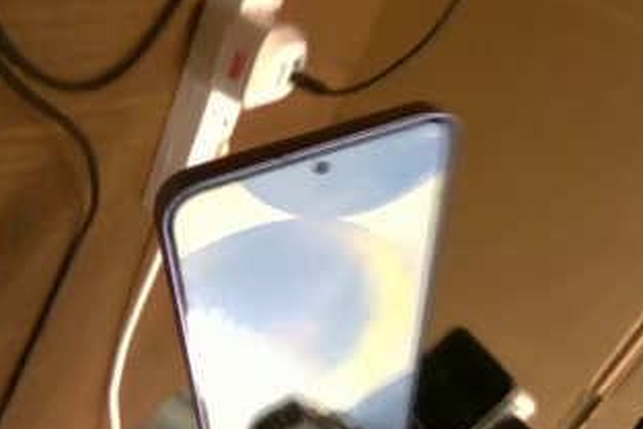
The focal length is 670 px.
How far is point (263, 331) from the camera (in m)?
0.172
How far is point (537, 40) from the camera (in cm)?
70.9
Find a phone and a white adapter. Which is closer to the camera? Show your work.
Phone: pixel (300, 220), depth ≈ 15.5 cm
White adapter: pixel (247, 56), depth ≈ 38.2 cm
Comparison: 15.5 < 38.2
Closer: phone
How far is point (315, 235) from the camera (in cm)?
16.0
